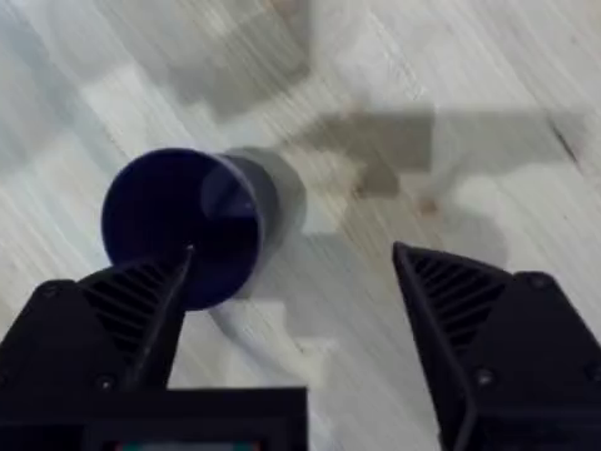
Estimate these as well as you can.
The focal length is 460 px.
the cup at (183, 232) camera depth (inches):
11.1
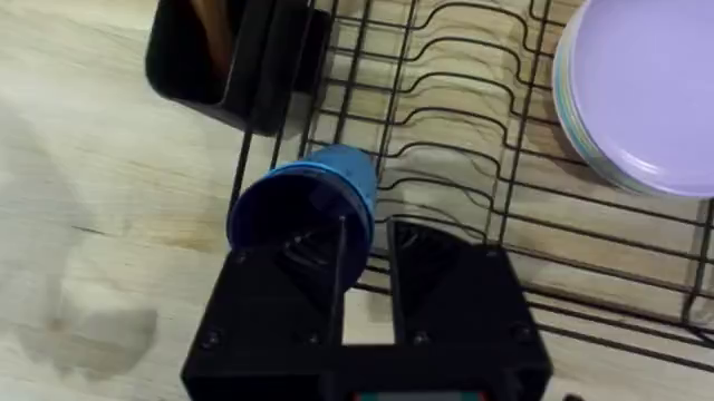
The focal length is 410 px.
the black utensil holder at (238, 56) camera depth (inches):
9.0
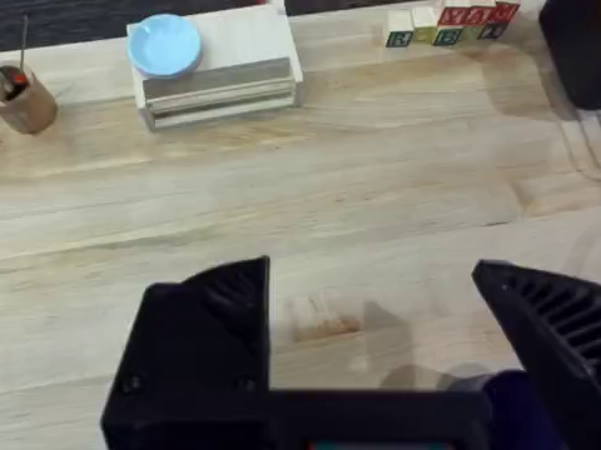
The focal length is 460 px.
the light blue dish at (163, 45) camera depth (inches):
19.4
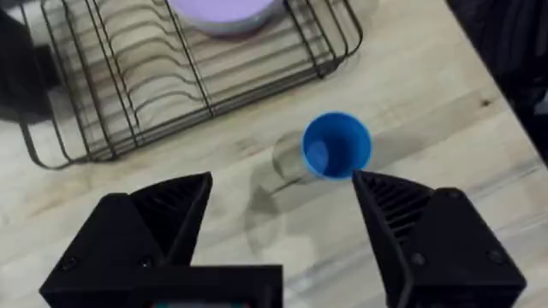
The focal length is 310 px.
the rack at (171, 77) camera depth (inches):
17.9
